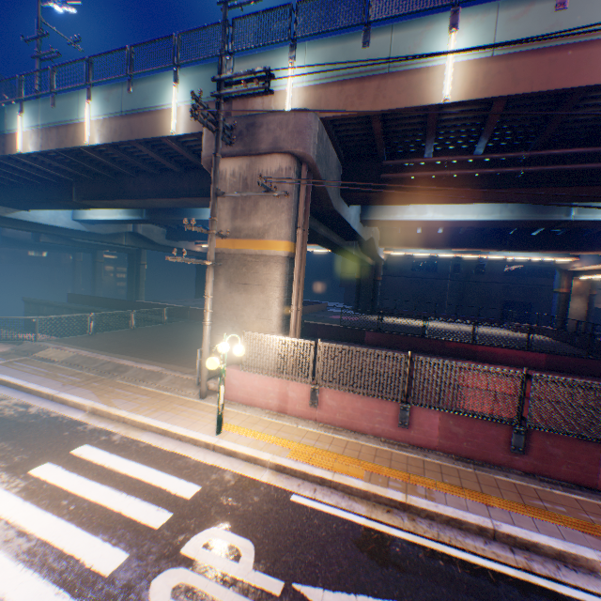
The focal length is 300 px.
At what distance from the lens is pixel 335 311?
39.9 metres

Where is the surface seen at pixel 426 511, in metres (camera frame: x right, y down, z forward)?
(2.23, 3.72, 5.30)

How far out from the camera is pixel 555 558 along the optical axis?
4676mm

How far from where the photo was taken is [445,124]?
10266 mm

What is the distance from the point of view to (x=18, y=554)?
13.5 ft

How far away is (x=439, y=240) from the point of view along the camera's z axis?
27.2 metres

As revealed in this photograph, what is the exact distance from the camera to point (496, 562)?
179 inches

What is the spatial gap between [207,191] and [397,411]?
1406 cm

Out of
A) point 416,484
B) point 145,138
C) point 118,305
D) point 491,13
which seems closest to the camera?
point 416,484

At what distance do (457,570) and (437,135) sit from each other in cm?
1228

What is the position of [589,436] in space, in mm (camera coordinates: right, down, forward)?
(5792, 2722, 6027)

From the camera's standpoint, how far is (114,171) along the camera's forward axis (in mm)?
17609

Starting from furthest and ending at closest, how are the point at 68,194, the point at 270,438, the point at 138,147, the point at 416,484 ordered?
the point at 68,194, the point at 138,147, the point at 270,438, the point at 416,484

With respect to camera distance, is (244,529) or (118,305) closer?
(244,529)

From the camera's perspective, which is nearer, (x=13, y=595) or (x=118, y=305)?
(x=13, y=595)

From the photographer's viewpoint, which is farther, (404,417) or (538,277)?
(538,277)

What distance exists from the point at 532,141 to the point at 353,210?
7.98 meters

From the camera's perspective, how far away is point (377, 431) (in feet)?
25.1

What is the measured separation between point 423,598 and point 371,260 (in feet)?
111

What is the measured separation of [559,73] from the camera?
7871 mm

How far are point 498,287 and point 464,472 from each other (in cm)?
4545

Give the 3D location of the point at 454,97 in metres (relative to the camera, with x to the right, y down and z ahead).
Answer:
(4.48, -5.90, 8.72)

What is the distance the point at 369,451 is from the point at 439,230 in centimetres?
2404
